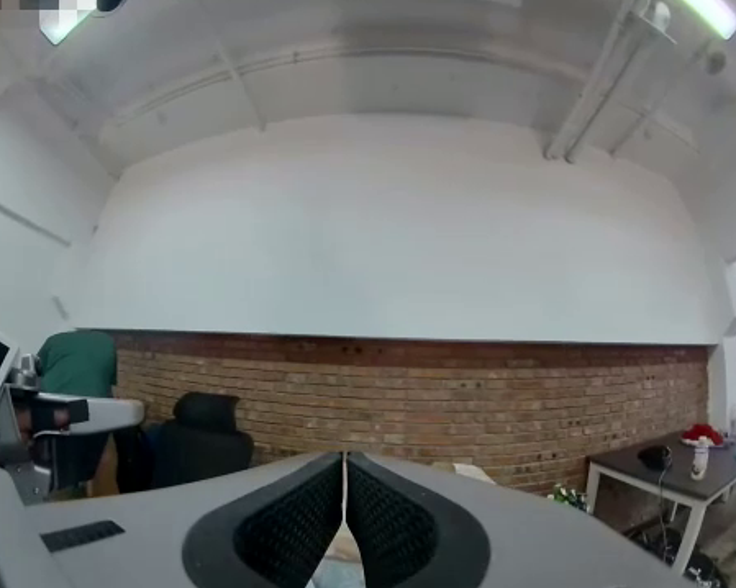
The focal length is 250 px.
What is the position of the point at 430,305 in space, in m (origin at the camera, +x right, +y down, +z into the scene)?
(0.312, 0.054, 1.232)

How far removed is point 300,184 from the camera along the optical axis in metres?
1.510

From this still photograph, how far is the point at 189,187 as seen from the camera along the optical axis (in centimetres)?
159.1

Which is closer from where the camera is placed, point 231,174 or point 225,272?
point 225,272

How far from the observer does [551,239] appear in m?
1.346

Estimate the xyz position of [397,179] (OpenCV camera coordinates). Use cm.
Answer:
(18.5, -70.9, 149.3)

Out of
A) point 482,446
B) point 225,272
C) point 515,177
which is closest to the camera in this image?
point 482,446

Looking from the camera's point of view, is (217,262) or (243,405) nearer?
(243,405)

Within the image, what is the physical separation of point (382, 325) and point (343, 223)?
0.622 m

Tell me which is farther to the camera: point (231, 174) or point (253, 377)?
point (231, 174)

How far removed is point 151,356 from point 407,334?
1.722 m

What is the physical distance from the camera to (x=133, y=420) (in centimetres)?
15.4

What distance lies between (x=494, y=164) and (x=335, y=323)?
1.478m

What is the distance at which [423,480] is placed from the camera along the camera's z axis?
74mm

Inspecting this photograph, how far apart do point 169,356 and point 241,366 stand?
587mm

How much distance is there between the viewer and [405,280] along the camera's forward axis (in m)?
1.277

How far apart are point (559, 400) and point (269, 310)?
5.660 ft

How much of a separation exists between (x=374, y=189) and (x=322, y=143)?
1.890 ft

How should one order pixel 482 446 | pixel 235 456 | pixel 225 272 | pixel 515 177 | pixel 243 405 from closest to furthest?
pixel 235 456 < pixel 482 446 < pixel 243 405 < pixel 225 272 < pixel 515 177

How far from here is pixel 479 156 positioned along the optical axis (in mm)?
1558

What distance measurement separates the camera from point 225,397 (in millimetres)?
933

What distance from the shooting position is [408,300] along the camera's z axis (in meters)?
1.242

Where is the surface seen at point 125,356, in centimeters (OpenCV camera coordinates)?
(-182.8, 41.1, 134.9)
